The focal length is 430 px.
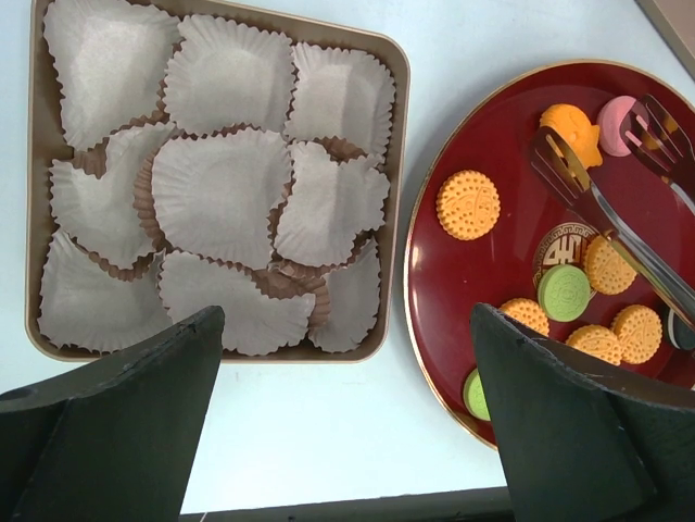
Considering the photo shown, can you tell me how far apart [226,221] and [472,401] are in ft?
0.720

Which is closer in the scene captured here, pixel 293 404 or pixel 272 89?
pixel 272 89

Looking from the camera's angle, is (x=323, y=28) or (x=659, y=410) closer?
(x=659, y=410)

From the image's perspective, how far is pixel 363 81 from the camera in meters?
0.276

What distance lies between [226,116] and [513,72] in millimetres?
209

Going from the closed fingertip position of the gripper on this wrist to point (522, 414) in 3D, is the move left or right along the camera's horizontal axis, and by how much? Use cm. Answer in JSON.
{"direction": "right", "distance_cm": 4.5}

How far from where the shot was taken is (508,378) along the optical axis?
113 millimetres

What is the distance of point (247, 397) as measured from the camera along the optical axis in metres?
0.286

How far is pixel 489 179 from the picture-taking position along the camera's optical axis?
299 millimetres

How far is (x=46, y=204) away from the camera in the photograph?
212mm

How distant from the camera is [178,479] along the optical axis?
111mm

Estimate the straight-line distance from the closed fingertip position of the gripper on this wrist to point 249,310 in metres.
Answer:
0.134

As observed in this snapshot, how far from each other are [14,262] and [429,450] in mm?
305

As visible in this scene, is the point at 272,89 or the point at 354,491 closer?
the point at 272,89

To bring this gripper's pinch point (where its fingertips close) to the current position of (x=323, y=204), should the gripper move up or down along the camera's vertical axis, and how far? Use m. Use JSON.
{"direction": "up", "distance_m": 0.056}

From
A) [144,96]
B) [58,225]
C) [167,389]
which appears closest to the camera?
[167,389]

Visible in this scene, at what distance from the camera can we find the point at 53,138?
8.50 inches

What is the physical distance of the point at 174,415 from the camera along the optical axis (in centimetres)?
10.8

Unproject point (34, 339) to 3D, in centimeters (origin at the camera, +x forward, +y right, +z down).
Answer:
(20.0, -15.1, 3.6)

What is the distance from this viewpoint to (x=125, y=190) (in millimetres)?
238

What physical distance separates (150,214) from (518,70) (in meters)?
0.274

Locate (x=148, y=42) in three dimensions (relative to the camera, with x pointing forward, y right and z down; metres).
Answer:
(0.241, -0.117, -0.127)

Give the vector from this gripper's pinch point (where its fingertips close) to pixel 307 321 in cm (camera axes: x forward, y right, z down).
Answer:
(11.9, -2.5, 1.8)

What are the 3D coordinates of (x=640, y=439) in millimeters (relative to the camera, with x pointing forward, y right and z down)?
(63, 43, 26)

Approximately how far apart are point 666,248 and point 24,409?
17.13 inches

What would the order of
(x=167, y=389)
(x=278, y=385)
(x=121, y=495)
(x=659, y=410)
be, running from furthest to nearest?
(x=278, y=385)
(x=167, y=389)
(x=121, y=495)
(x=659, y=410)

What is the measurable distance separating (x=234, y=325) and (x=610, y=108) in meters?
0.320
